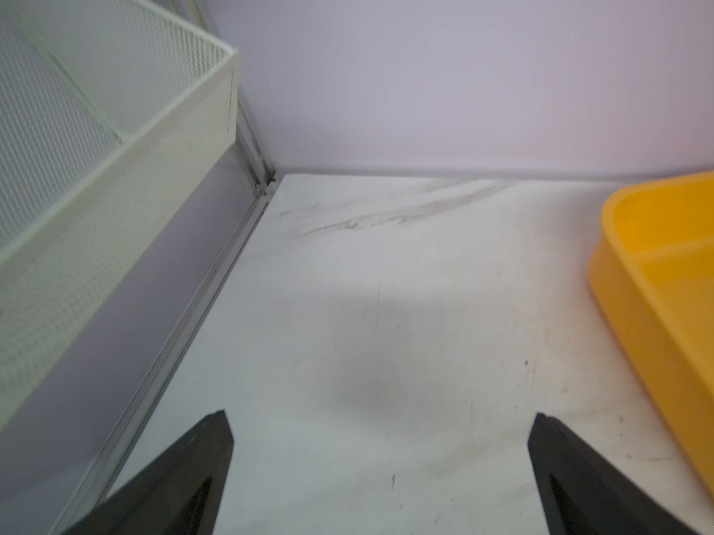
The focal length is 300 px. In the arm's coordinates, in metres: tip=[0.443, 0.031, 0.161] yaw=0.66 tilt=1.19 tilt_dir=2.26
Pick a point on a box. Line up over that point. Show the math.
Box: at (711, 323)
Where the gripper would land: (413, 491)
Gap right in the picture ≈ 0.242 m
Gap up in the picture ≈ 0.097 m
Picture right, in the arm's axes = (cos(yaw), sin(yaw)) = (cos(0.66), sin(0.66)) = (0.790, 0.613)
Picture up, in the arm's axes = (-sin(yaw), cos(yaw)) = (-0.613, 0.790)
Move = gap right × picture right + gap up × picture up = 0.242 × (0.790, 0.613) + 0.097 × (-0.613, 0.790) = (0.132, 0.225) m
Target = tip + move = (0.443, 0.031) + (0.132, 0.225) = (0.575, 0.256) m
Distance to move = √(0.132² + 0.225²) = 0.261 m
Lined up to begin with (within 0.02 m)? 0.261 ≥ 0.02, so no
